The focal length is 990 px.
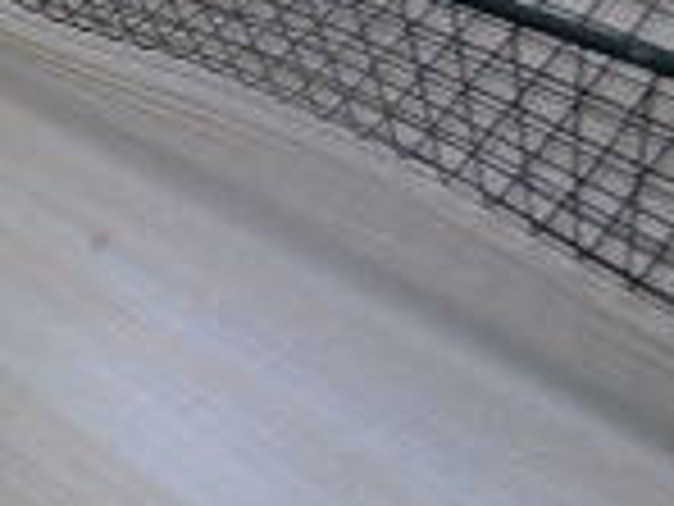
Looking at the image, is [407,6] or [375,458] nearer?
[375,458]

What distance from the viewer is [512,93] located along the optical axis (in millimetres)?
261

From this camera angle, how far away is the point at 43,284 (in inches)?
10.03

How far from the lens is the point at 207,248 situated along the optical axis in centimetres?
25.2

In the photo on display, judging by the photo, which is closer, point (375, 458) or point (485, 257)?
point (375, 458)

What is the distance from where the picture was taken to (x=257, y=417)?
0.221m

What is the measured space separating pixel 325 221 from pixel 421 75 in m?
0.051

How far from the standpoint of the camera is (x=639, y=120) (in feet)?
0.808

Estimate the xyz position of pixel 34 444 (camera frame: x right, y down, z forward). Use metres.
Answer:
(-0.071, 0.045, 0.227)

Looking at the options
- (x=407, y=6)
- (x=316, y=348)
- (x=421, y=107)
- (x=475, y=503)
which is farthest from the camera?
(x=407, y=6)

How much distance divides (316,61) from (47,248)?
0.092 meters

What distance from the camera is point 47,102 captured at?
0.973 feet

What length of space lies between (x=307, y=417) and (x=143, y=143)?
102mm

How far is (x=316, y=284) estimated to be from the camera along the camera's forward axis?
0.239 meters

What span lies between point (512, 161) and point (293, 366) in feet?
0.245

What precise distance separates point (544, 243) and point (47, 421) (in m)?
0.123

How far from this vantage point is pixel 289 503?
208 millimetres

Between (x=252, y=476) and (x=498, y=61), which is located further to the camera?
(x=498, y=61)

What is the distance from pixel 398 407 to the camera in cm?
21.6

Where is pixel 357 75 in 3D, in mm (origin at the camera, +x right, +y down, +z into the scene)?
(5, -49, 277)

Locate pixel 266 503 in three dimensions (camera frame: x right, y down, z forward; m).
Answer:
(-0.015, 0.053, 0.209)

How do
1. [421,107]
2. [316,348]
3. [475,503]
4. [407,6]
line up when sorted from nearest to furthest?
[475,503]
[316,348]
[421,107]
[407,6]
